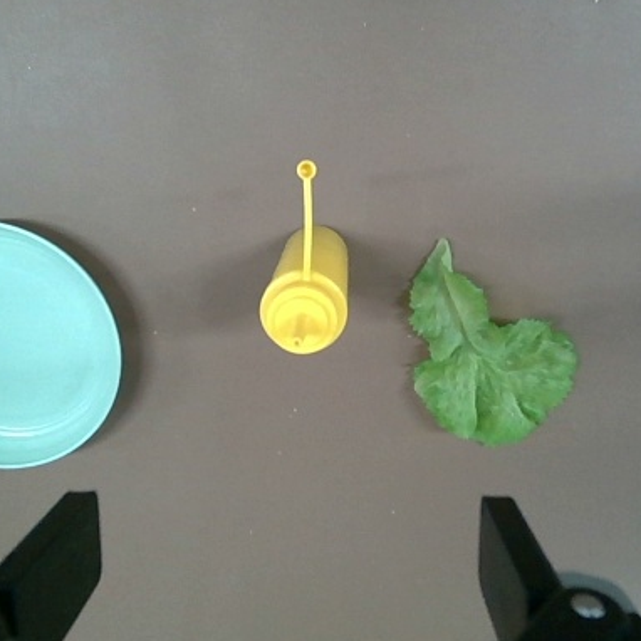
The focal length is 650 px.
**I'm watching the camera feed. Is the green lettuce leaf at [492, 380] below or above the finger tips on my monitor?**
Above.

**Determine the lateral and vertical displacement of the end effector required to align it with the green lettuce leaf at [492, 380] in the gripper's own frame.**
5.2 inches to the right, 2.4 inches down.

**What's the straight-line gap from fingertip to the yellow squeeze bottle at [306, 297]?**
7.2 inches.

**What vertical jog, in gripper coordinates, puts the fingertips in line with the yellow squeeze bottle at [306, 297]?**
1.1 inches up.

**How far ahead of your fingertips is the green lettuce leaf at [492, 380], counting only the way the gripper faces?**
12.9 inches.

